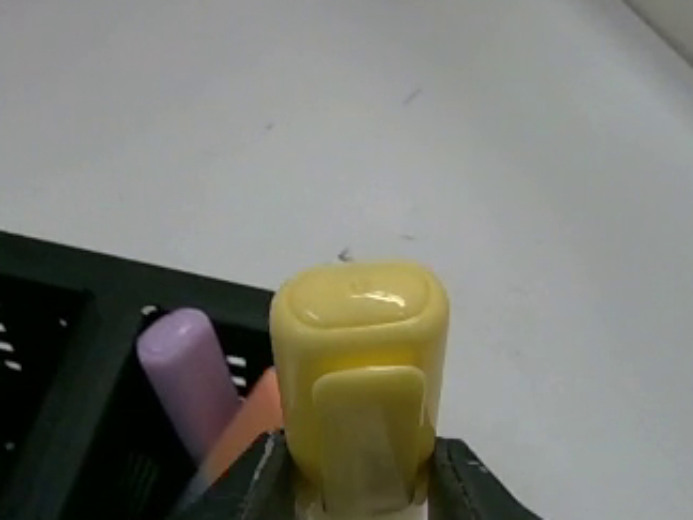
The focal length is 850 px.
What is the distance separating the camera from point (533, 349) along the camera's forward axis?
413mm

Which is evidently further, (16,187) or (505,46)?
(505,46)

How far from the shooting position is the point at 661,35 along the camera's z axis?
58.9 centimetres

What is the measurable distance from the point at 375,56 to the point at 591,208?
0.164 m

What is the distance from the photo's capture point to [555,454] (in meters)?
0.378

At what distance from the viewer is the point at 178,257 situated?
1.390 feet

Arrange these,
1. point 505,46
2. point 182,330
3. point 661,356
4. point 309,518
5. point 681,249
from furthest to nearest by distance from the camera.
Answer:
point 505,46, point 681,249, point 661,356, point 182,330, point 309,518

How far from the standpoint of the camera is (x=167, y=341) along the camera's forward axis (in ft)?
0.775

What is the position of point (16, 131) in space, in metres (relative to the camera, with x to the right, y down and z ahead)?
(-0.178, -0.069, 0.464)

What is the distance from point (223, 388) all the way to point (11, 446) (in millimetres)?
128

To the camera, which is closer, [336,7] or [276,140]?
[276,140]

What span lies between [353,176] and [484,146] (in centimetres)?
8.3

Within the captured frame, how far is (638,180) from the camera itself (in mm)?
495

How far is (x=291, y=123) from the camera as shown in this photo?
491 mm

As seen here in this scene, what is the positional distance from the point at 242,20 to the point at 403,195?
0.166 m

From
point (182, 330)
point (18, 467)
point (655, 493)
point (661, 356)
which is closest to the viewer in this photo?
point (18, 467)

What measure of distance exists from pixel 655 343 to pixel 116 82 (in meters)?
0.331

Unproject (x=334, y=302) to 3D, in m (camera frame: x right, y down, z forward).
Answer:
(-0.001, 0.006, 0.108)

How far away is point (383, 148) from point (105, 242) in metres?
0.164

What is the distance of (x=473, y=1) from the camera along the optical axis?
581 mm

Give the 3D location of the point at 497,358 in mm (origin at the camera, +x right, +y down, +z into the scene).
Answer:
(73, 48, 408)

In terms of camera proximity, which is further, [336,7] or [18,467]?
[336,7]

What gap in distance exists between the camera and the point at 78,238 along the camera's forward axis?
424mm
